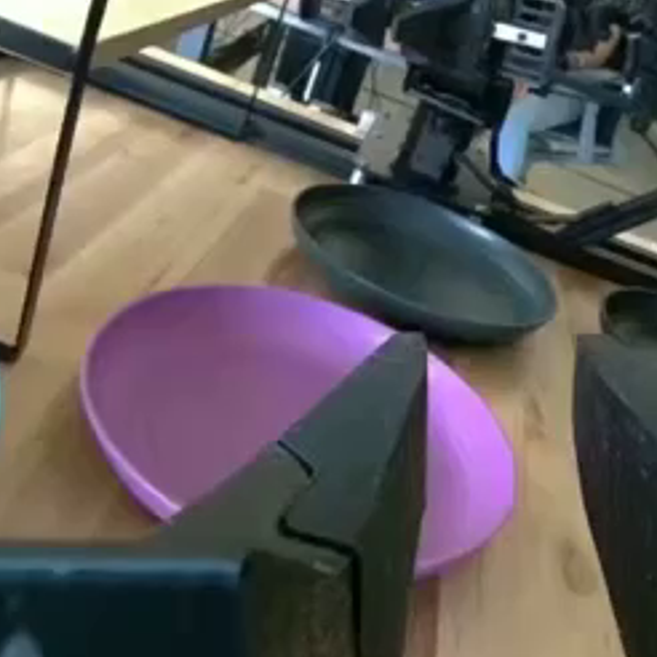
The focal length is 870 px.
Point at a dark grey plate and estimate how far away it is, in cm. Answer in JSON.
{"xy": [423, 268], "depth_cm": 64.0}
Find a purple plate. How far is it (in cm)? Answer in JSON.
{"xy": [217, 361], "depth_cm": 43.1}
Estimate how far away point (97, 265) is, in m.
0.474
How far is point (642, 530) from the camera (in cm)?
8.1
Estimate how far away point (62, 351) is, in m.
0.395
